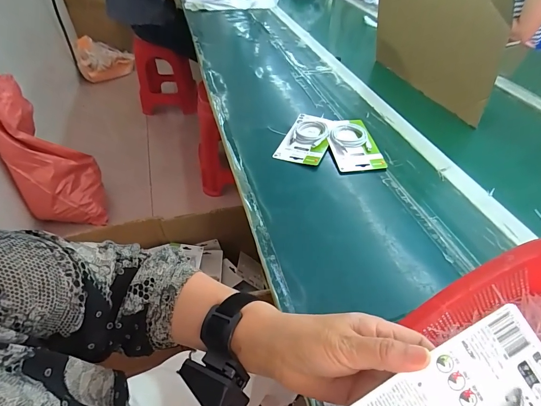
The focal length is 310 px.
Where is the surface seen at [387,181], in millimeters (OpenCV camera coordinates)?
(230, -42, 608)

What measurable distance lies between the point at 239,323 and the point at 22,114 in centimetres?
145.2

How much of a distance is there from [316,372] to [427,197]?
453 millimetres

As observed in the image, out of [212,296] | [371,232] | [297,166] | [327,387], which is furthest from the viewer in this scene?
[297,166]

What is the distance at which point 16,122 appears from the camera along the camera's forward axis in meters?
1.25

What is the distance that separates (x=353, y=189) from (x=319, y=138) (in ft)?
0.53

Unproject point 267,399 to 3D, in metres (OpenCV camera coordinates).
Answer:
(-0.007, 0.524, 0.822)

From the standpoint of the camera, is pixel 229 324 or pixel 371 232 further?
pixel 371 232

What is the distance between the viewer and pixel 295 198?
1.879 feet

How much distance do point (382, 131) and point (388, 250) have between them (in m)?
0.37

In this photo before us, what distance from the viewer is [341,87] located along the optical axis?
919 millimetres

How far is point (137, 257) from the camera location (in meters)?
0.34

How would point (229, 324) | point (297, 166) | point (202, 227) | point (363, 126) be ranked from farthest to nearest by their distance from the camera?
1. point (202, 227)
2. point (363, 126)
3. point (297, 166)
4. point (229, 324)

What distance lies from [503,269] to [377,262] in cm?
19.6

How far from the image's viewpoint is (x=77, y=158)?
1484 millimetres

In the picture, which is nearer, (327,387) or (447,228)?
(327,387)

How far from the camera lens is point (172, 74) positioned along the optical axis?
2364mm

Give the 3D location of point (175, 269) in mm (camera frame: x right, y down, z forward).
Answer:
(-98, 70, 331)

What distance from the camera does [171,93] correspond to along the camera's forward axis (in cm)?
238.1

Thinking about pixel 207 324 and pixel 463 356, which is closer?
pixel 463 356

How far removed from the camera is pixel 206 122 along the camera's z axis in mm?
1603

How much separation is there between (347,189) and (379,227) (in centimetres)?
10.0

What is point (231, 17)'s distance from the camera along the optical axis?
1.50 metres
